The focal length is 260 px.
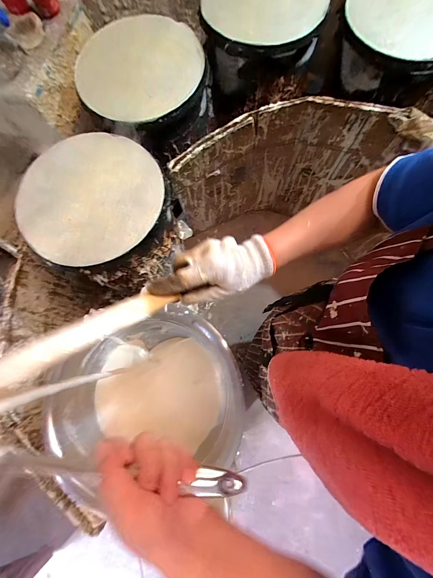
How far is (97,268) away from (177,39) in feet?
2.304

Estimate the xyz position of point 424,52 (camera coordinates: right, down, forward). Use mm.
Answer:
(728, -824, 893)

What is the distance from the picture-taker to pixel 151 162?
0.691 meters

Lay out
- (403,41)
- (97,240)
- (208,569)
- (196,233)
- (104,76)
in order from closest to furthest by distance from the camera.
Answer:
(208,569), (97,240), (104,76), (403,41), (196,233)

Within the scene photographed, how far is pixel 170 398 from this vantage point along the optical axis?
767mm

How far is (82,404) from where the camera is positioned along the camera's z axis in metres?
0.752

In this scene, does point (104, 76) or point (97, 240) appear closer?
point (97, 240)

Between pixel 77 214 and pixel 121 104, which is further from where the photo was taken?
pixel 121 104

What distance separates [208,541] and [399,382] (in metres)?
0.193

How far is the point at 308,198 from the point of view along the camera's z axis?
1.286 meters

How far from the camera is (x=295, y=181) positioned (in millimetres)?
1224

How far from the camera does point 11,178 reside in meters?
1.343

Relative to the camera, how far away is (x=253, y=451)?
1.281 m

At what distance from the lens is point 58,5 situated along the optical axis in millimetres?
868

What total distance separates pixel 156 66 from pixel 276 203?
93.3 centimetres

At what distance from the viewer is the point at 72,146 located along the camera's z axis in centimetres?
70.8

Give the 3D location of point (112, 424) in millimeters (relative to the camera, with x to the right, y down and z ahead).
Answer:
(-301, 392, 739)

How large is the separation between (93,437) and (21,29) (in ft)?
4.341

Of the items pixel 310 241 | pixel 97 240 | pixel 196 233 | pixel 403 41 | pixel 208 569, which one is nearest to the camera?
pixel 208 569

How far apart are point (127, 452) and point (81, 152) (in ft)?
2.511

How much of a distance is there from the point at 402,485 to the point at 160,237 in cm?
71.1

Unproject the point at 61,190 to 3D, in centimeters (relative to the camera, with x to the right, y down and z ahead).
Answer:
(-41.3, -26.2, 68.1)
